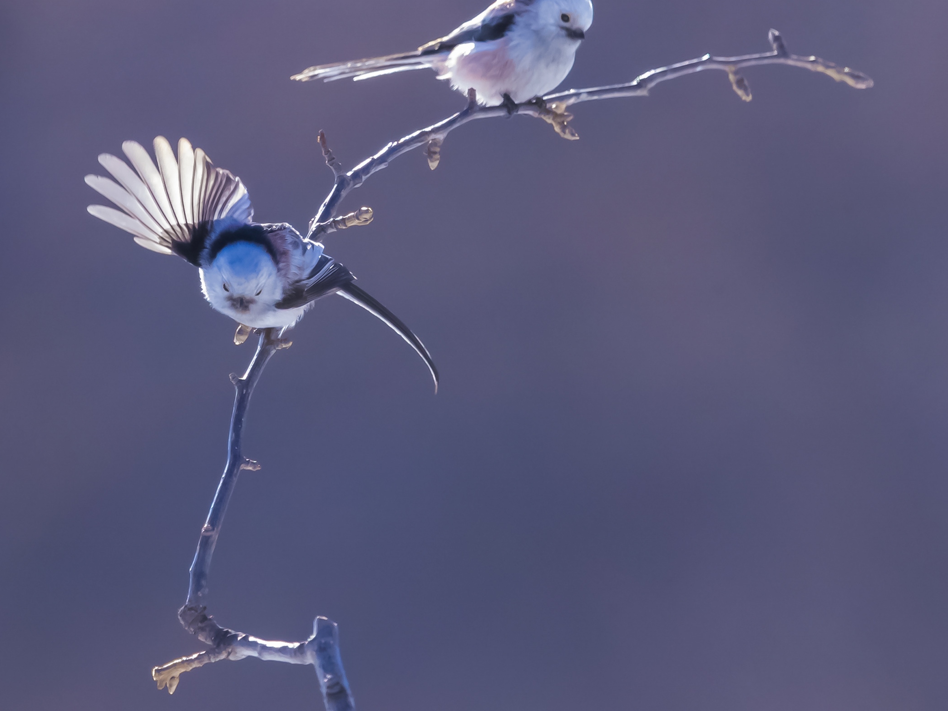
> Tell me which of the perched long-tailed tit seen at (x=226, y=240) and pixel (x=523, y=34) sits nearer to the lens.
perched long-tailed tit seen at (x=226, y=240)
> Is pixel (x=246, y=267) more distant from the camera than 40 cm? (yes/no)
yes
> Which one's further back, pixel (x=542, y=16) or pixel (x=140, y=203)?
pixel (x=542, y=16)
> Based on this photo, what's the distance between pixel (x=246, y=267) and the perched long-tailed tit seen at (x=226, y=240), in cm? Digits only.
2.6
